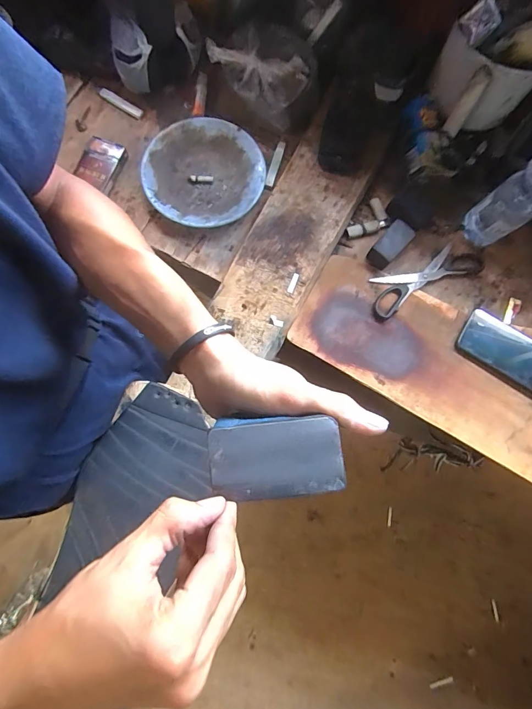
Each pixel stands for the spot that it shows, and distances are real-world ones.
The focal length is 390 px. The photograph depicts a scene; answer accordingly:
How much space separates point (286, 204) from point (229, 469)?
49.2 centimetres

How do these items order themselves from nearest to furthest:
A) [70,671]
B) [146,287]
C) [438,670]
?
[70,671] → [146,287] → [438,670]

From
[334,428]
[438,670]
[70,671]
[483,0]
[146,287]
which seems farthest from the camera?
[438,670]

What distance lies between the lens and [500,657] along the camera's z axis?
1.230 metres

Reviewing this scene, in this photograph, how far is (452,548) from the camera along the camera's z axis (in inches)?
50.69

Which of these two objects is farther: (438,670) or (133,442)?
(438,670)

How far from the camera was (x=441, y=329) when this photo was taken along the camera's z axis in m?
0.615

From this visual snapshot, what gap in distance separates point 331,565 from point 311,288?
3.482 feet

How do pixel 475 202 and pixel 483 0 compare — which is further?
pixel 475 202

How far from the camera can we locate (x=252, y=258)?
60.1cm

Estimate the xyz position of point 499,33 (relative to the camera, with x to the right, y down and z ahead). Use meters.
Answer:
(0.346, -0.474, 0.569)

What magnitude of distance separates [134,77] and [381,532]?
4.601ft

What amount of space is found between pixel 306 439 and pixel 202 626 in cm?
11.2

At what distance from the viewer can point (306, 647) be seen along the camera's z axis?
1231 mm

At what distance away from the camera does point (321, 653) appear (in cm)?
123.0

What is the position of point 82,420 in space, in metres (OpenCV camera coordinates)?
(-0.216, 0.077, 0.454)

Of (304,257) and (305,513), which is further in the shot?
(305,513)

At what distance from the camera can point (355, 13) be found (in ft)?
2.250

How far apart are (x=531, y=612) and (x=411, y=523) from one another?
1.524 ft

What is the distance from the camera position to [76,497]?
1.697 ft

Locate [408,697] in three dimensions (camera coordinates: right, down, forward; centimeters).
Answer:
(44.6, 107.4, 120.6)

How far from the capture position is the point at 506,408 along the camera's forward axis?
1.959 ft

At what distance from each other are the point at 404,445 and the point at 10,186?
135.2 cm
